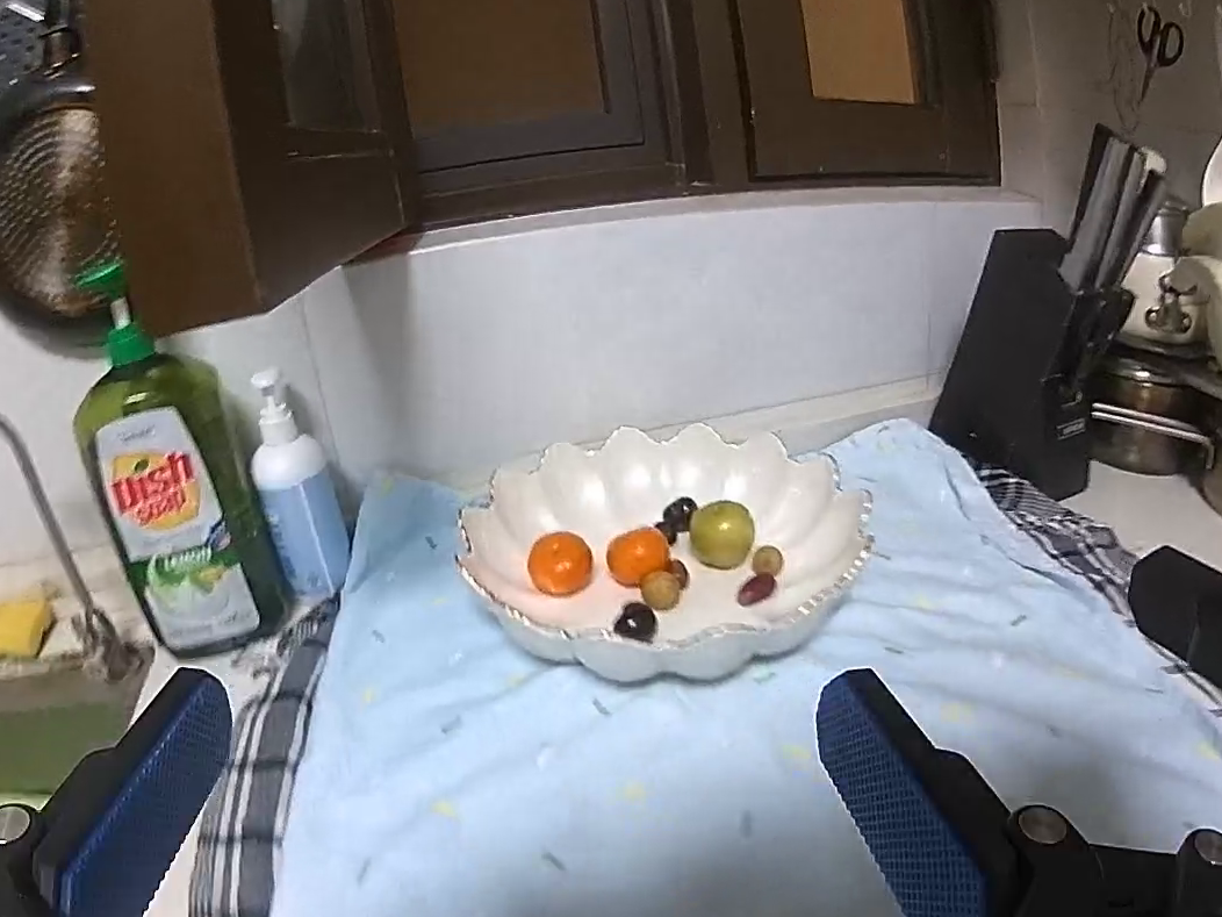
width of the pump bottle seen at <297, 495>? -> Somewhere near 5.7cm.
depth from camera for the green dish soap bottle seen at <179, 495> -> The camera is 44.5cm from the green dish soap bottle seen at <179, 495>.
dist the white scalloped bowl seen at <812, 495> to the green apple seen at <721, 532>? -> Close to 8.2cm.
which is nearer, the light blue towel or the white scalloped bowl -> Going with the light blue towel.
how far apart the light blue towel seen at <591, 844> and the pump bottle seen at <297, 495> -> Approximately 32.0cm.
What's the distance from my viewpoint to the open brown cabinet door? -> Maybe 20.4cm.
